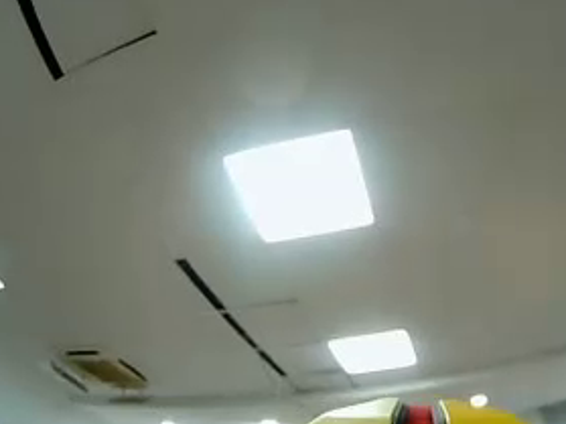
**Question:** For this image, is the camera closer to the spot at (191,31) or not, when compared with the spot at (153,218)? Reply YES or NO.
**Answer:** YES

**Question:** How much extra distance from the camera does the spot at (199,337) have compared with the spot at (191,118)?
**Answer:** 1.41 m

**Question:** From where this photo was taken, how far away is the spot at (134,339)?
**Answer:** 3.37 m

